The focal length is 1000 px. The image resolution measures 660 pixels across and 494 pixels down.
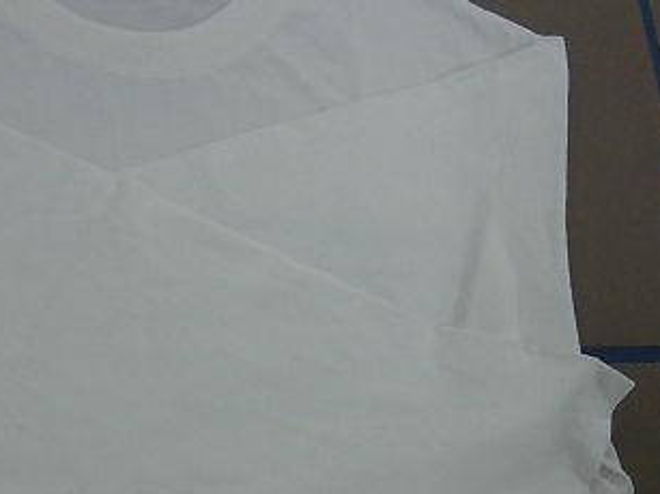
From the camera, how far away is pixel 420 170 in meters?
0.555

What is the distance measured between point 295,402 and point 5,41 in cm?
21.4

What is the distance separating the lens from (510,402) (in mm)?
517

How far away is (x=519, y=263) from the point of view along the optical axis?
1.836 feet

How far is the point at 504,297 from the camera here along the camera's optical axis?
21.45 inches

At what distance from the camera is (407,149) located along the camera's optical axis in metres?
0.557

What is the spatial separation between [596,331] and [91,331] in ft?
0.963

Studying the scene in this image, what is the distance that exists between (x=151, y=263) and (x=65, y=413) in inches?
3.23

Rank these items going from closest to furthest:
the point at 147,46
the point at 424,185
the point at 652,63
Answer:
the point at 147,46, the point at 424,185, the point at 652,63

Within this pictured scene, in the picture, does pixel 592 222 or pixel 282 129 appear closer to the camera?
pixel 282 129

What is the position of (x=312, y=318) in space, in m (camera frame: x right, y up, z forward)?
(-0.008, -0.035, 0.489)

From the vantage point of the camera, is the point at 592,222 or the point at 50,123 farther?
the point at 592,222

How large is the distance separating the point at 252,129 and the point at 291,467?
17.4 centimetres

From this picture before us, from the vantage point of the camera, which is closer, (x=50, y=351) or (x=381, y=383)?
(x=50, y=351)

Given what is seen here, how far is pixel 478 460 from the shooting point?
496 millimetres

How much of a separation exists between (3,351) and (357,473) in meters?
0.169

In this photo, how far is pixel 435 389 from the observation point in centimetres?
50.1

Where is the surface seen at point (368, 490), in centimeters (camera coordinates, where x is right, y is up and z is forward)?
(1.8, -11.5, 46.5)

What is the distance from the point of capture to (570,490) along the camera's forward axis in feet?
1.687

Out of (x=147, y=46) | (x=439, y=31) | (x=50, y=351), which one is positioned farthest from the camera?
(x=439, y=31)

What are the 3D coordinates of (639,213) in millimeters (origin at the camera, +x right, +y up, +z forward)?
(194, 21, 627)

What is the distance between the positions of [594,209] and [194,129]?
254 millimetres

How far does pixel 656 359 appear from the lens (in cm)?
58.9
